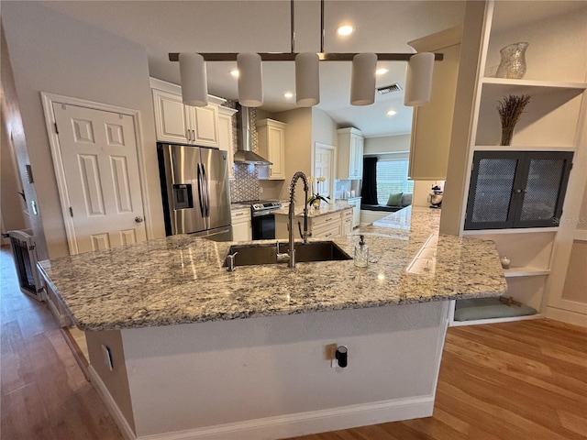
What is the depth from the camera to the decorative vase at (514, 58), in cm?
188.9
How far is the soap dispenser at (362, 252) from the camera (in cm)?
128.1
